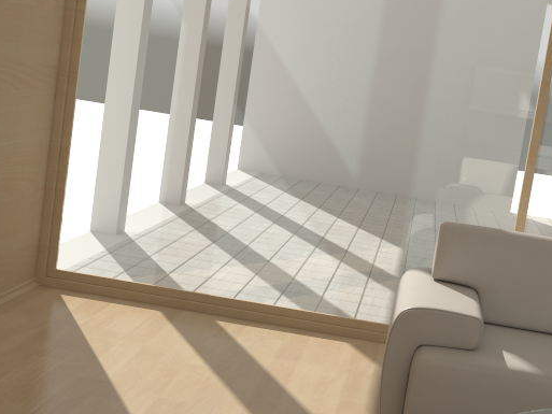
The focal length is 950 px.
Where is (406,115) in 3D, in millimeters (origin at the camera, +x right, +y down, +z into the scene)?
(711, -501, 5177)

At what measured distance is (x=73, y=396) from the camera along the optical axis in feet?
13.1

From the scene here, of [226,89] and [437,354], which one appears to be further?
[226,89]

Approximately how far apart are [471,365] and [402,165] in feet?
5.69

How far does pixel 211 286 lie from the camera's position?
5.48 metres

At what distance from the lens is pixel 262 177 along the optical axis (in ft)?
17.6

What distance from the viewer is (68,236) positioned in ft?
18.3

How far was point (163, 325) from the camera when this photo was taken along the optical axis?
5132mm

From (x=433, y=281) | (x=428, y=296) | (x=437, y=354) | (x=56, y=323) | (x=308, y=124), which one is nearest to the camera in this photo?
(x=437, y=354)

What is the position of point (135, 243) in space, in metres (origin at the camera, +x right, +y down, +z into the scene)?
(-0.79, 0.21, 5.52)

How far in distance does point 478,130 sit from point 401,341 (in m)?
1.70

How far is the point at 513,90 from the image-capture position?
5.07 metres

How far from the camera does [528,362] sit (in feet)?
12.3

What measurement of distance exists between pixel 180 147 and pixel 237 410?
1.84 meters

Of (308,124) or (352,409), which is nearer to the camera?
(352,409)

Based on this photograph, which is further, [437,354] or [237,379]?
[237,379]

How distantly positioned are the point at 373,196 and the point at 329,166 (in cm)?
30

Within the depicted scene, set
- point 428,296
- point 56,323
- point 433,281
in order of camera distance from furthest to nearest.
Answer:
1. point 56,323
2. point 433,281
3. point 428,296

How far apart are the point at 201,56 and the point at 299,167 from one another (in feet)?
2.66

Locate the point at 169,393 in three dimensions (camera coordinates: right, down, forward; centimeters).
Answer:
(-45, 79, 414)

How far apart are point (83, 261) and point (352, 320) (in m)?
1.57

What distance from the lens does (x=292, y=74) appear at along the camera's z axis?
5.25 metres

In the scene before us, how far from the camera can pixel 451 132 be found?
16.9ft
